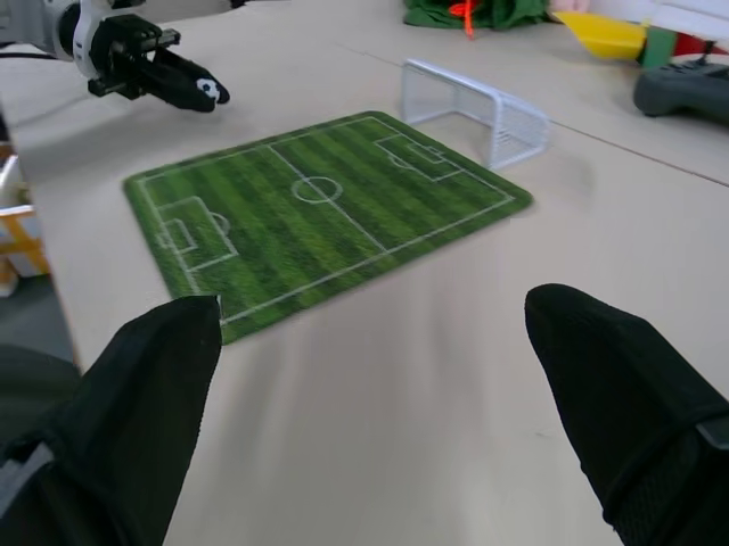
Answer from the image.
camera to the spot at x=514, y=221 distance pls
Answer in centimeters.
~29 cm
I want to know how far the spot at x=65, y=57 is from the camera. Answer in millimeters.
~374 mm
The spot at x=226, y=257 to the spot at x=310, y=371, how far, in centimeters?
~10 cm
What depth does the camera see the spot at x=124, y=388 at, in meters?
~0.06 m
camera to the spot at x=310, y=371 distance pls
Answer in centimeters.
~21 cm
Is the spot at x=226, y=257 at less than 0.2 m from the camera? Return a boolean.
false
